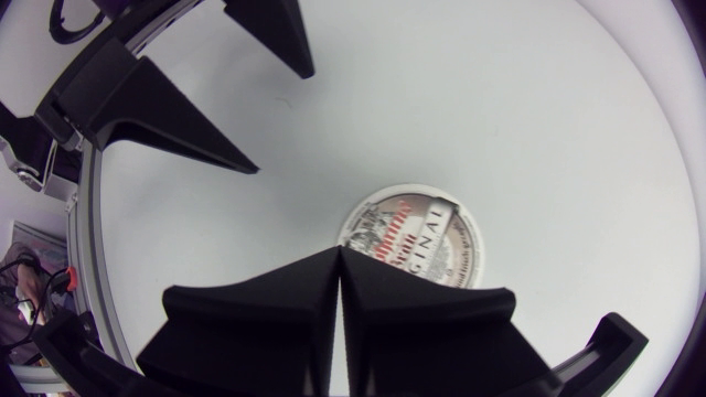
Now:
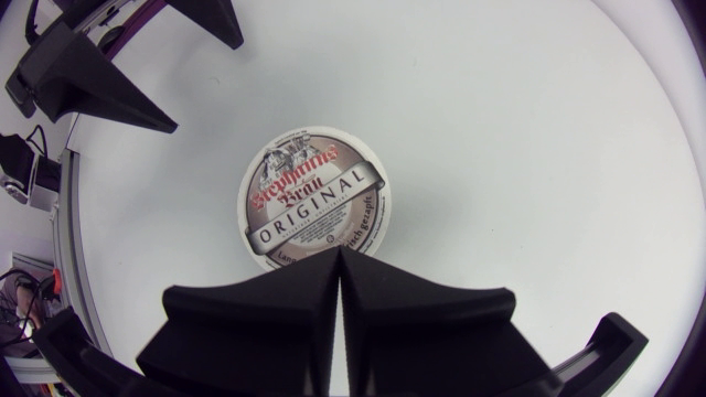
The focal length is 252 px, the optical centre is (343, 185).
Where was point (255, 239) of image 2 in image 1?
hidden
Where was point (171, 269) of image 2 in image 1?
hidden
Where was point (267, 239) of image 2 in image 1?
hidden
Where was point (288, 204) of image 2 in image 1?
hidden
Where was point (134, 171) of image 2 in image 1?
[169, 184]
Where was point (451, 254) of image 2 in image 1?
hidden
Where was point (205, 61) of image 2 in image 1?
[259, 73]
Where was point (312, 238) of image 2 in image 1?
hidden
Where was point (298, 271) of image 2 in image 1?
on the gripper
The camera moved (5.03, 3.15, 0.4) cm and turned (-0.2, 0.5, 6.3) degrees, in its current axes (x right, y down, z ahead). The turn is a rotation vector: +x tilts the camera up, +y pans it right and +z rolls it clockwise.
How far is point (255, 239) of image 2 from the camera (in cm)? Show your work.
Match in image 1: hidden, so can't triangulate
Depth ~ 14.7 cm
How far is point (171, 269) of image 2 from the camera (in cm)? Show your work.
Match in image 1: hidden, so can't triangulate
Depth ~ 16.0 cm
